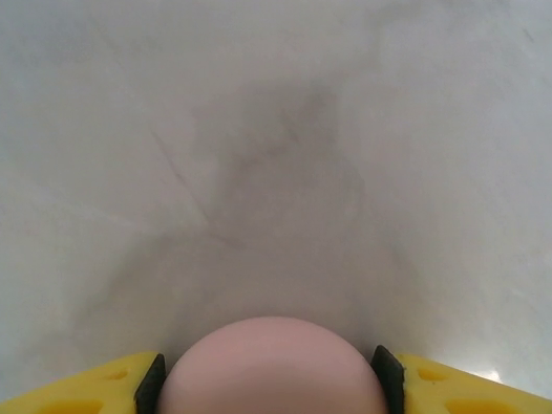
At what distance from the camera does the charging case located at x=274, y=398 appear in mm? Tell me briefly. The depth is 69 millimetres.
Estimate how far from the lens the point at x=272, y=277 is. In mm, please. Tell me briefly. Around 91 millimetres.
I'd like to know which is nearer the camera: the point at x=409, y=86 or the point at x=414, y=412. Tell me briefly. The point at x=414, y=412 is in front.
Guess how far the point at x=229, y=288 is from the lens. In mm, please. Tell me briefly. Approximately 91 millimetres.
Give me the range from the camera to the point at x=365, y=313. In mm, please. Tell me briefly. Looks like 93 millimetres.
